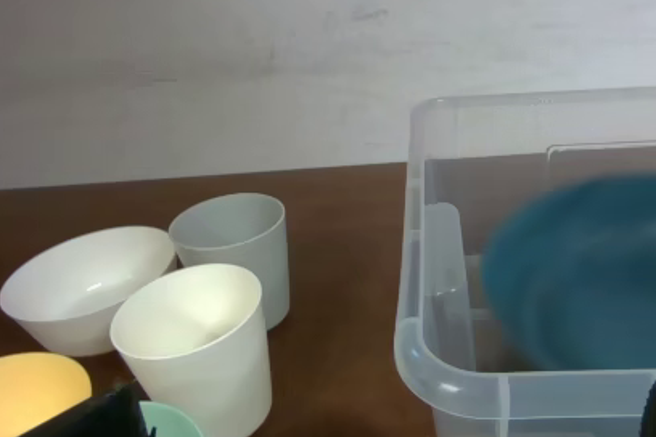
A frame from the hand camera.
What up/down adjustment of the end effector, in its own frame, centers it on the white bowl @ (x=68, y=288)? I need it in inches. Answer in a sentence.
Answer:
The gripper's vertical error to the white bowl @ (x=68, y=288), expressed in its own frame, is 6 in down.
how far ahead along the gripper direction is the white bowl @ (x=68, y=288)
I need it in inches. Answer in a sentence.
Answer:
Counting only the direction the gripper points, the white bowl @ (x=68, y=288) is ahead of the jaw tips by 11 in.
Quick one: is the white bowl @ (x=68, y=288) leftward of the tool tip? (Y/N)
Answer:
Y
